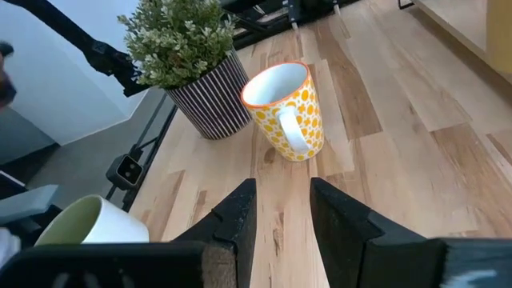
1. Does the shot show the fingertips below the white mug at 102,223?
No
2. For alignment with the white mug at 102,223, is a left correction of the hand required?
Yes
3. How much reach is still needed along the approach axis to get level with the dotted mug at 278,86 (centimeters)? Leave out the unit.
24.9
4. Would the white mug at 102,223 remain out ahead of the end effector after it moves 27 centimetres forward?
No
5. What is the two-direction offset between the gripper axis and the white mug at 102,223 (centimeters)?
left by 19.1, down by 13.0
